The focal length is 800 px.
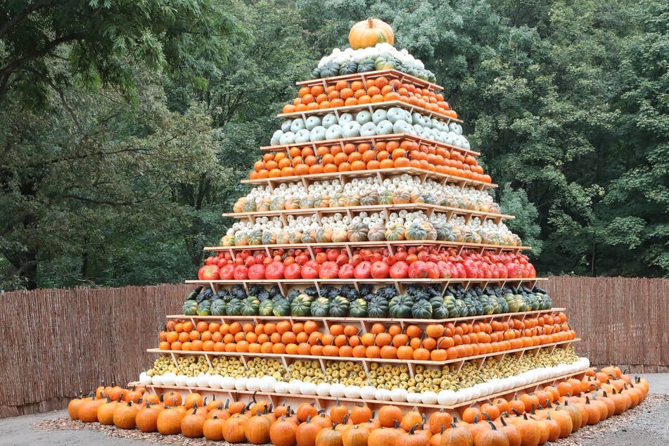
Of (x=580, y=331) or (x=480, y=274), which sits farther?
(x=580, y=331)

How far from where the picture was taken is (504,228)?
494 inches

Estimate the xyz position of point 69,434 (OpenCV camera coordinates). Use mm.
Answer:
(-3367, 2684, 10133)

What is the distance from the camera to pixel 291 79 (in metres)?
25.1

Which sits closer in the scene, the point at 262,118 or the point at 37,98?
the point at 37,98

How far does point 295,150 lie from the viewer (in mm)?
11609

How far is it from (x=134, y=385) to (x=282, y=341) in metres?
2.50

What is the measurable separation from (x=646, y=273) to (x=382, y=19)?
38.9 feet

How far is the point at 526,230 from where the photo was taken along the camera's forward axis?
2375cm

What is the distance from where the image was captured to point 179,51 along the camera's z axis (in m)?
11.9

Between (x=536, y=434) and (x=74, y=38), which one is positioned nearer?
(x=536, y=434)

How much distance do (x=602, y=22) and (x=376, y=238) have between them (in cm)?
2203

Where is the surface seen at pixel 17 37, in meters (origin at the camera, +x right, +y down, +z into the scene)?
(-5.25, -3.07, 13.21)

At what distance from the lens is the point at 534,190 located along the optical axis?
89.4 ft

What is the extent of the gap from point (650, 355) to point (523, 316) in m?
6.29

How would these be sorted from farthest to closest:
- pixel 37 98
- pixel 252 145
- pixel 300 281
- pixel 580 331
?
1. pixel 252 145
2. pixel 580 331
3. pixel 37 98
4. pixel 300 281

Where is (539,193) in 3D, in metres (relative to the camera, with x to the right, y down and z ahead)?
(7.05, -1.03, 27.48)

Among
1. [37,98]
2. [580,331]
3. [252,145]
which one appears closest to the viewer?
[37,98]

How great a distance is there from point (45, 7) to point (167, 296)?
5.64 metres

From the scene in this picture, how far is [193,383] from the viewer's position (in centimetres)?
1086

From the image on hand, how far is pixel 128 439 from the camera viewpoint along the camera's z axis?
387 inches

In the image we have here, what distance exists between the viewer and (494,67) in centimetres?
2519

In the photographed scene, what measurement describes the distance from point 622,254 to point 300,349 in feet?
61.2
